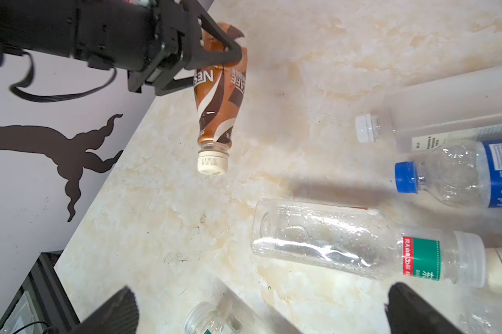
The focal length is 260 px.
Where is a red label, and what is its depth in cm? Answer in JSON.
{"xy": [407, 238], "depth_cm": 22.7}
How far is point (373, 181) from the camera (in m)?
0.305
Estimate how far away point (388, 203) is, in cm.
28.9
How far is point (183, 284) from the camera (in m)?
0.372
